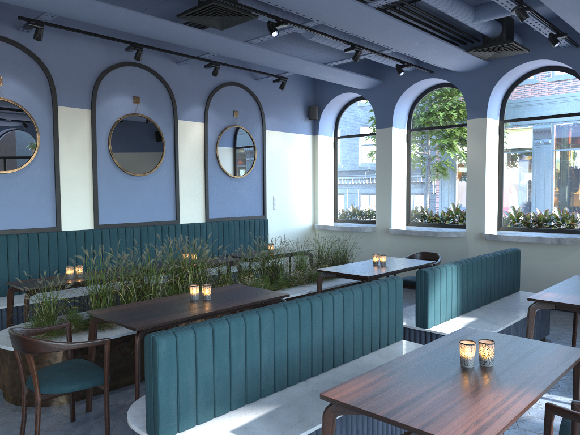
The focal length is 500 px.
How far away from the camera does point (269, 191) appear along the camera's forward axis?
8.78 metres

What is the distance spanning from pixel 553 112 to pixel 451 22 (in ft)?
6.45

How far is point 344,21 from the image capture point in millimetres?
5198

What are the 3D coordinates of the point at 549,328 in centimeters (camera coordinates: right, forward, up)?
(278, 538, -119)

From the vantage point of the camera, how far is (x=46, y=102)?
6.03 m

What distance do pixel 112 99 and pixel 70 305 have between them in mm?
2714

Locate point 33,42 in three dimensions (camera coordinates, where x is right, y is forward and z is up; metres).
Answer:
(-3.01, 5.89, 2.06)

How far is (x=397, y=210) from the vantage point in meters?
8.63

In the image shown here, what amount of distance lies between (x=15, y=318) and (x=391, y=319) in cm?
398

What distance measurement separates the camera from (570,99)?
23.0 ft

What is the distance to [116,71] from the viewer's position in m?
6.65

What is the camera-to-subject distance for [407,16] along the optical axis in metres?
6.25

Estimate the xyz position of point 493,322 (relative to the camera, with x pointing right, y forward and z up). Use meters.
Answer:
(1.81, 4.48, -0.93)

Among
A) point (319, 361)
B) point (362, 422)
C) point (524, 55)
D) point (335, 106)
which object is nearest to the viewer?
point (362, 422)

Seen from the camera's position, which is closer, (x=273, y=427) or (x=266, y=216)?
(x=273, y=427)

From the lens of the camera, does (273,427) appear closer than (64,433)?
Yes

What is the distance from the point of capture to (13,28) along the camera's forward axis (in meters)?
5.74

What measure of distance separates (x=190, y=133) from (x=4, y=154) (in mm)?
2597

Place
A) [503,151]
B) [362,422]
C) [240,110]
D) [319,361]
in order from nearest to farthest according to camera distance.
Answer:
[362,422] < [319,361] < [503,151] < [240,110]

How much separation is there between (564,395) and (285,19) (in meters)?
4.43

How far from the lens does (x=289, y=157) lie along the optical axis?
9114mm

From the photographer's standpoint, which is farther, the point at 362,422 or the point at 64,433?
the point at 64,433

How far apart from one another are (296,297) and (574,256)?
3.80 m
